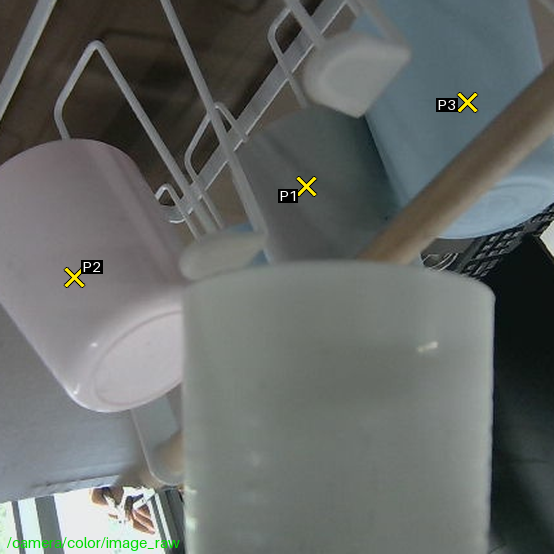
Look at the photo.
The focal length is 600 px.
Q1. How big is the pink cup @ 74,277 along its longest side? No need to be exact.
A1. Estimated 0.10 meters.

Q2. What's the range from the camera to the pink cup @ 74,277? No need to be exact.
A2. It's roughly 0.19 meters from the lens.

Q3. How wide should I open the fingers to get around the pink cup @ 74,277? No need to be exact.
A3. Best guess: 0.06 meters.

